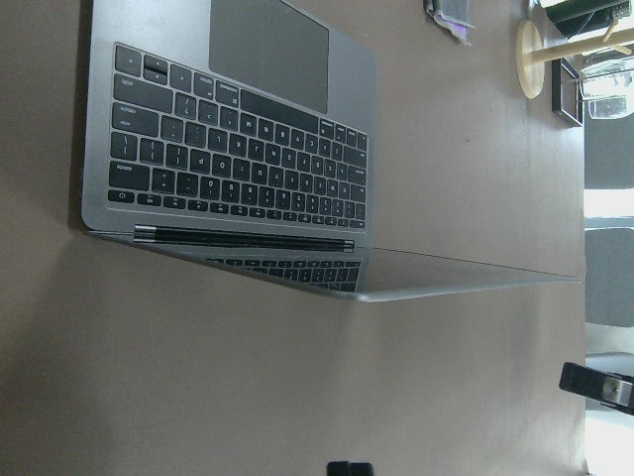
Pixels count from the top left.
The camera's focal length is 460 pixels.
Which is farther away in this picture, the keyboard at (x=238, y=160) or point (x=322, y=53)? point (x=322, y=53)
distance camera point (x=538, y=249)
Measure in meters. 0.980
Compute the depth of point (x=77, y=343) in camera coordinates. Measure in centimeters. 28.3
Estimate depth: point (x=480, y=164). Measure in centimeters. 75.0
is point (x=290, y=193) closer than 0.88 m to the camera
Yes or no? yes
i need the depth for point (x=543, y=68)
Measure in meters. 0.975
